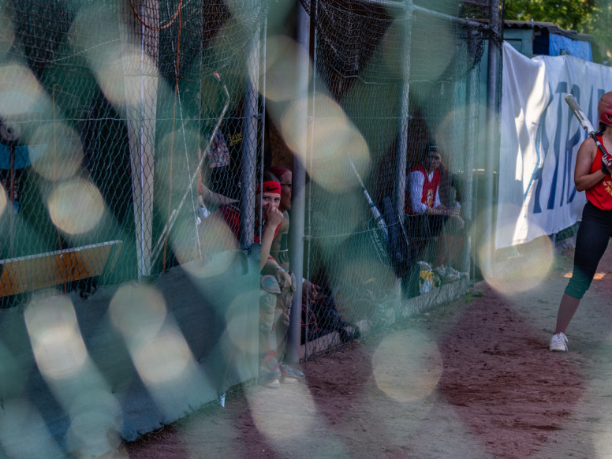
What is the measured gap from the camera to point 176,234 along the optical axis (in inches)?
274

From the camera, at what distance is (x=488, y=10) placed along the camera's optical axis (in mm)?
11072

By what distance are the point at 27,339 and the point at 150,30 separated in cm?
211

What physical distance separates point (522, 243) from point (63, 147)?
20.6ft

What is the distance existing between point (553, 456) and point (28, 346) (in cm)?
258

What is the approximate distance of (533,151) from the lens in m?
11.8

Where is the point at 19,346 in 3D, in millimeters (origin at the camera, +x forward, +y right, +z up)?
(5125, -1249, -511)

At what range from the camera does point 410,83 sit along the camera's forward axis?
387 inches

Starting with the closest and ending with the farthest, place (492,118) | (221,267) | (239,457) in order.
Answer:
1. (239,457)
2. (221,267)
3. (492,118)

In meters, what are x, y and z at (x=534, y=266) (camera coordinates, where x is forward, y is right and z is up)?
(12.86, 2.55, -0.42)

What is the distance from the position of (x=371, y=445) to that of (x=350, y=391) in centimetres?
119

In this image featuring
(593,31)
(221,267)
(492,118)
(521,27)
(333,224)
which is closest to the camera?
(221,267)

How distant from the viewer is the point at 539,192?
12170 millimetres

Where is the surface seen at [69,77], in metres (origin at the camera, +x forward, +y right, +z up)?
(6.75, -1.36, 0.87)

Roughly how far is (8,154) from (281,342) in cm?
211

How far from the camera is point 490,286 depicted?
11.3 m

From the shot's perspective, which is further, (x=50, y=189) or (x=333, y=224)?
(x=333, y=224)

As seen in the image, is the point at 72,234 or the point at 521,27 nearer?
the point at 72,234

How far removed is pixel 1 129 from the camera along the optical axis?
6.61m

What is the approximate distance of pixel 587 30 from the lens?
2903 centimetres

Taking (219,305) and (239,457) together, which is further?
(219,305)

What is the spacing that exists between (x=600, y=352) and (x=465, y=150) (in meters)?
2.94

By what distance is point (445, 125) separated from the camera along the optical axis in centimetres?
1052
